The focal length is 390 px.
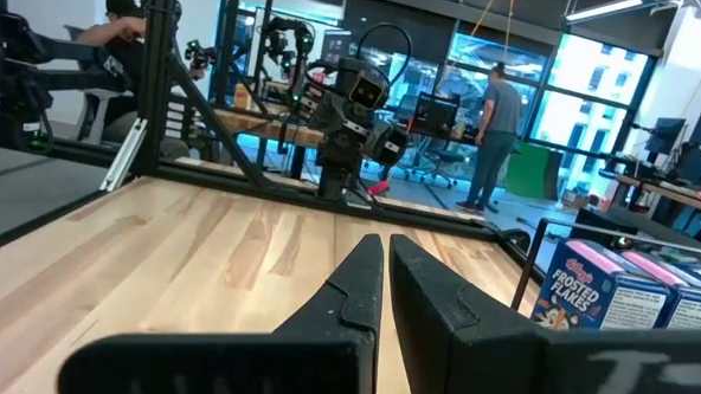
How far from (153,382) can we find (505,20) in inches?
211.15

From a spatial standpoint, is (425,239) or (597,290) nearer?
(597,290)

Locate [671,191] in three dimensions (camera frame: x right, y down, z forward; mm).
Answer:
(2424, -45, 2864)

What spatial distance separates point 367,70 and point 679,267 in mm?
457

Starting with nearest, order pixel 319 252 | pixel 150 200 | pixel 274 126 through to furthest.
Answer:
pixel 319 252, pixel 150 200, pixel 274 126

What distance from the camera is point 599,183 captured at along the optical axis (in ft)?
15.966

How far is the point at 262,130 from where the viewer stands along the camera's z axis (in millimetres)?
1754

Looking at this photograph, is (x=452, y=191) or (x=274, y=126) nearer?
(x=274, y=126)

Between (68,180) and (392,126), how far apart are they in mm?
543

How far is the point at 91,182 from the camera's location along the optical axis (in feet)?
2.140

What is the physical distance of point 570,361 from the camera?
0.114 feet

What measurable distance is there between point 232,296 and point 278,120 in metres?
1.496

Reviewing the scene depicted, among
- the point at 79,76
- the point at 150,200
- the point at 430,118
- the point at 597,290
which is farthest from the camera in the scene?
the point at 430,118

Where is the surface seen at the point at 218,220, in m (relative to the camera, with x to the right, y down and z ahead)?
(-0.210, 0.038, 0.620)

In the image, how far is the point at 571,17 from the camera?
13.951ft

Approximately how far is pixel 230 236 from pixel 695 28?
227.71 inches

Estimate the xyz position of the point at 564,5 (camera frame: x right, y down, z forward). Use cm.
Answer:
(257.2, -230.8, 456.0)

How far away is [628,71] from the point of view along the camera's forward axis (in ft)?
15.201

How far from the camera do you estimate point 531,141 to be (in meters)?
4.907

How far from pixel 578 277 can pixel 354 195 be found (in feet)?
1.816

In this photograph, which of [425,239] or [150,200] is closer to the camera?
[150,200]

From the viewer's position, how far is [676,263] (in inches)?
12.85

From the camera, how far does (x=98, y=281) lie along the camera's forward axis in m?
0.404
